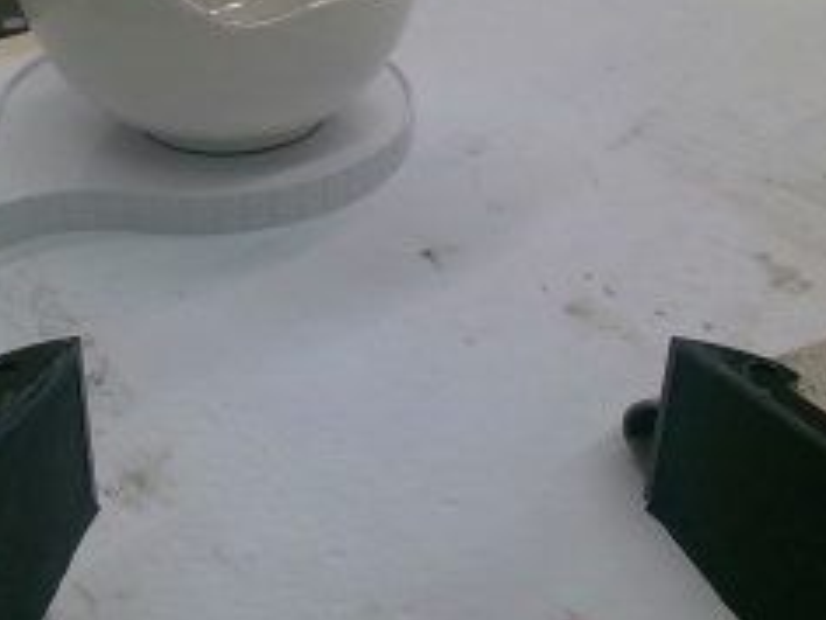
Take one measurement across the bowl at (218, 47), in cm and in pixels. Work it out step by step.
True size ≈ 11.0 cm
Opposite edges: (50, 54), (386, 54)
Size in the image = 386 − 50 = 336 px
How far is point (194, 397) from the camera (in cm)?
20.7
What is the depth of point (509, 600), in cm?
16.4
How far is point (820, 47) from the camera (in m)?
0.41
